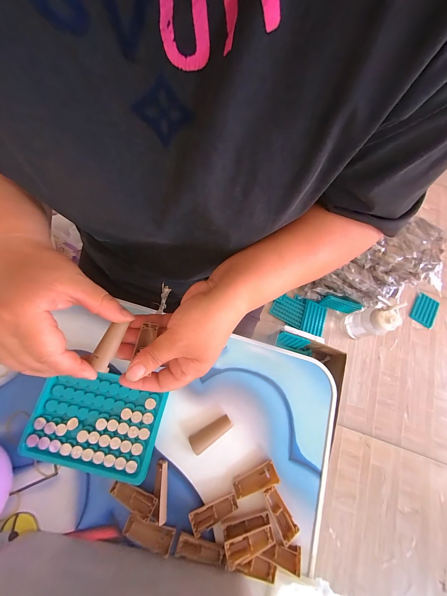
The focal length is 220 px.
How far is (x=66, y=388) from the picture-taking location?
249mm

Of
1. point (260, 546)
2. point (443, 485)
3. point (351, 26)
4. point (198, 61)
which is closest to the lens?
point (351, 26)

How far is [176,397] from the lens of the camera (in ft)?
0.871

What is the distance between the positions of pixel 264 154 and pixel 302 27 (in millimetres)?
58

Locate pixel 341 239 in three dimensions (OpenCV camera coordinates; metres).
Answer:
(0.122, -0.060, 0.231)

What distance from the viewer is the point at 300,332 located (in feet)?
2.332

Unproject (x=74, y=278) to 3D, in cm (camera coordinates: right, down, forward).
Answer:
(-12.5, -1.6, 18.9)

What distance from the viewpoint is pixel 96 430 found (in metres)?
0.235

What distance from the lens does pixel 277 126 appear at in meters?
0.144

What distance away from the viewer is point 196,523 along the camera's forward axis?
226 millimetres

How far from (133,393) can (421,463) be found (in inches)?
38.87

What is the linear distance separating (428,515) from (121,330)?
3.428 ft

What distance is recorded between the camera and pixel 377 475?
710mm

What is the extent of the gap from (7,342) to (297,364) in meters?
0.282

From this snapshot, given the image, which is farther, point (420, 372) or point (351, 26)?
point (420, 372)

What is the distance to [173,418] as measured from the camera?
0.260 metres

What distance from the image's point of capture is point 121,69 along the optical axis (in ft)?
0.478

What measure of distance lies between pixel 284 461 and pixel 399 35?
345mm

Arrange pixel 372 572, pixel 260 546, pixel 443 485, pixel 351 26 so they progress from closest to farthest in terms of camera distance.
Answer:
pixel 351 26 < pixel 260 546 < pixel 372 572 < pixel 443 485

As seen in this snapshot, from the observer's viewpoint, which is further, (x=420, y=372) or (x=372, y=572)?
(x=420, y=372)

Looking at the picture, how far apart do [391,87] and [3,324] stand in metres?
0.276

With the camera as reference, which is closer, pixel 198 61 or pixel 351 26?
pixel 351 26

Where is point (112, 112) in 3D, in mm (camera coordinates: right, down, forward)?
(-79, -132, 160)
